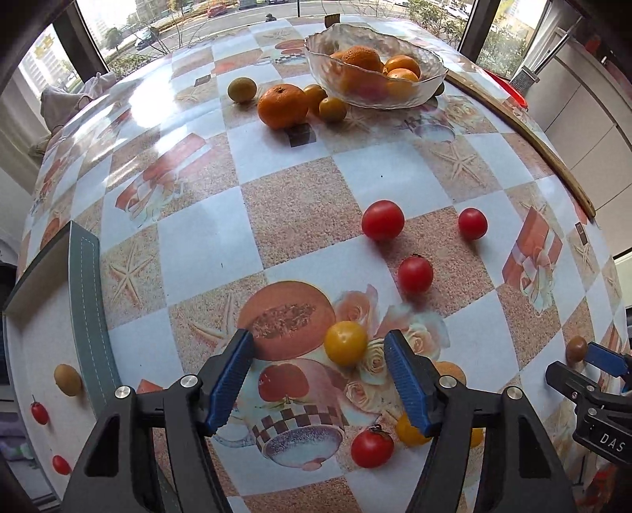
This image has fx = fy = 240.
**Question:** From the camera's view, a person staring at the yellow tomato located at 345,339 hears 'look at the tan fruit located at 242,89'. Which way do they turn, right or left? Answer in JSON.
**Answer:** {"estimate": "left"}

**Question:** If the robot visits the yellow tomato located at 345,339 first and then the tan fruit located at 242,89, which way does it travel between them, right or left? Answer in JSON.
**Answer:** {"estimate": "left"}

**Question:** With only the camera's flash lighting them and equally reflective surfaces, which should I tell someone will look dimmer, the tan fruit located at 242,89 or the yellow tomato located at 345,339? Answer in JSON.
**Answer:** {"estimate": "the tan fruit"}

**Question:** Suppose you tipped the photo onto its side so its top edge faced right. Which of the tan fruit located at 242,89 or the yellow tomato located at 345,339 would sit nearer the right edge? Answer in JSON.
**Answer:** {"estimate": "the tan fruit"}

